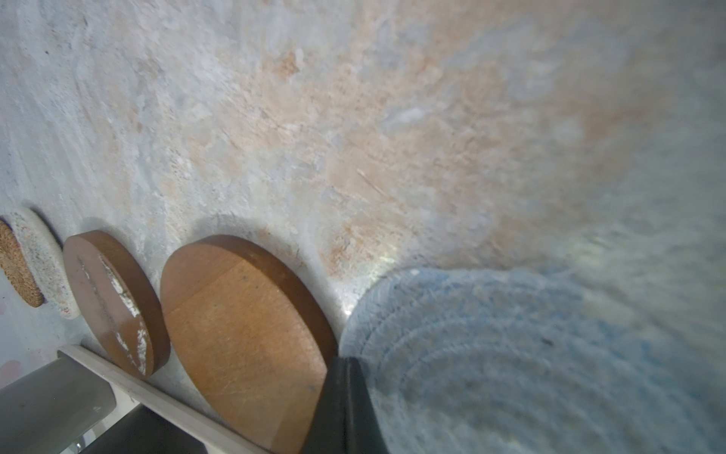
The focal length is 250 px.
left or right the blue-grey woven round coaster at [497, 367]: right
